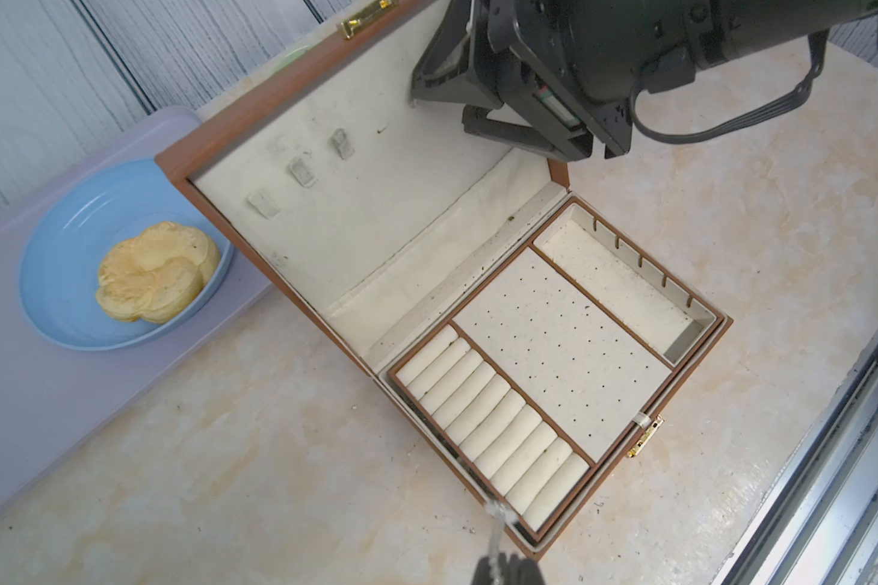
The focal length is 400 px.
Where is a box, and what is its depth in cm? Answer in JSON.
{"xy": [514, 323], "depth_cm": 30.3}
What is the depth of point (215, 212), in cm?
18.8
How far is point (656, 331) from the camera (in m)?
0.319
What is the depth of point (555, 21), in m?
0.158
